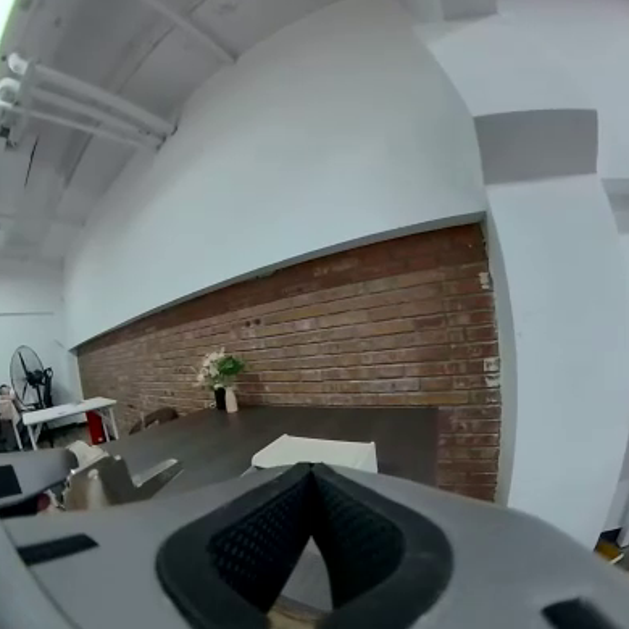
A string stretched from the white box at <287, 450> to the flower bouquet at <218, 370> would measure 0.73 m.
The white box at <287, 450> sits 0.54 m from the camera.
